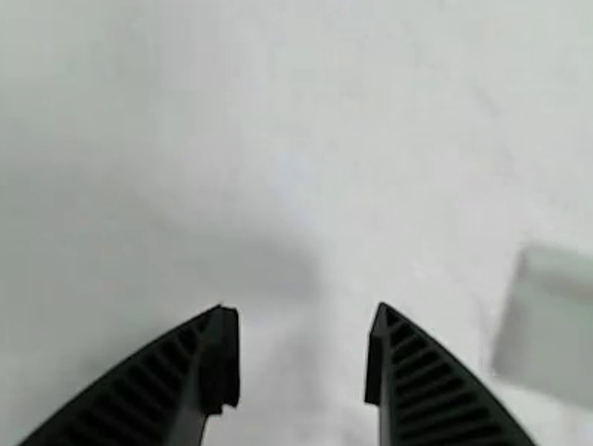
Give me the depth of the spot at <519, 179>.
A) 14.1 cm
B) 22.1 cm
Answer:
A
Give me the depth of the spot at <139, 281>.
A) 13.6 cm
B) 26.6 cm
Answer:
A
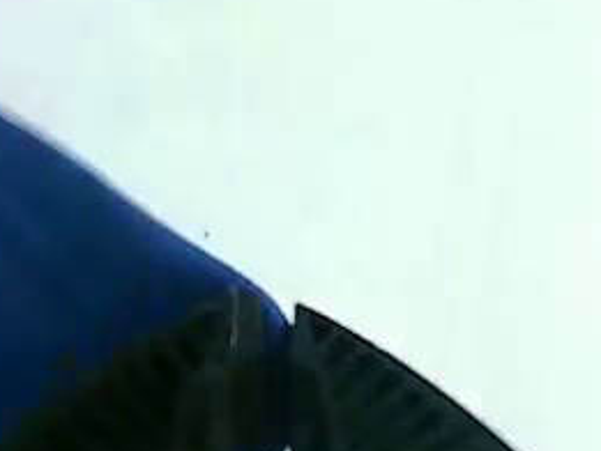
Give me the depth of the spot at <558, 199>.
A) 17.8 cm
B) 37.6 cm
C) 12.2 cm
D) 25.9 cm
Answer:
D
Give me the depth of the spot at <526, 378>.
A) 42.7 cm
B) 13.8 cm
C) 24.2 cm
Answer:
C
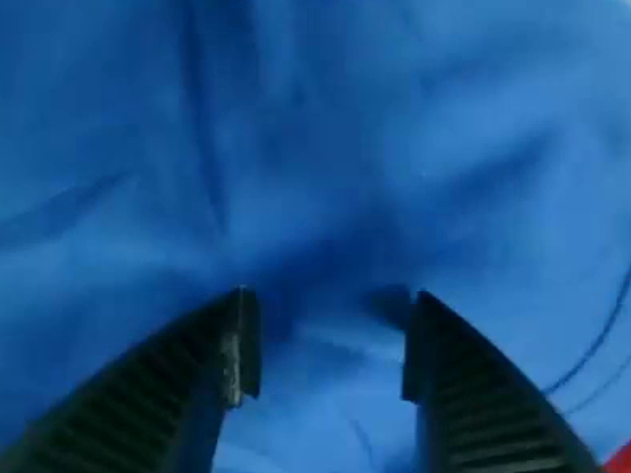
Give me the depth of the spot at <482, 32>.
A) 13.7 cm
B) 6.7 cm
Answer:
A
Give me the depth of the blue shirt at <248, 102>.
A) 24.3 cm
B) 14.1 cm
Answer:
B
